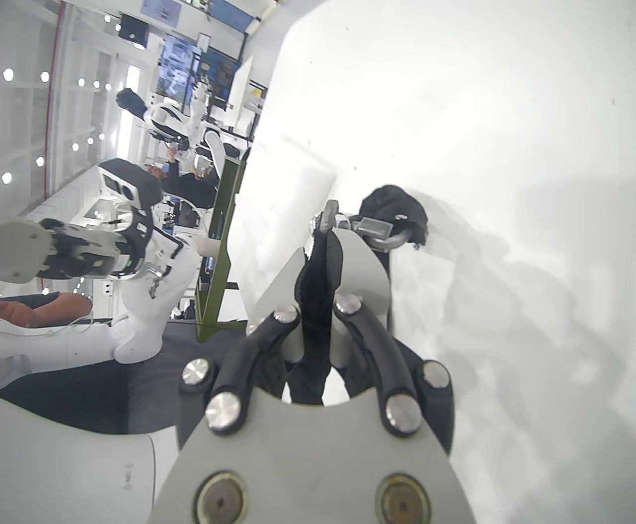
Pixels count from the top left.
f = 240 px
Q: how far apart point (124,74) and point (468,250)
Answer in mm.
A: 7132 mm
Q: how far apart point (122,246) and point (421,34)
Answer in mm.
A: 402 mm
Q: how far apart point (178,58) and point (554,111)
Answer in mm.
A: 6266 mm
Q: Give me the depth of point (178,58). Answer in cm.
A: 434.5 cm
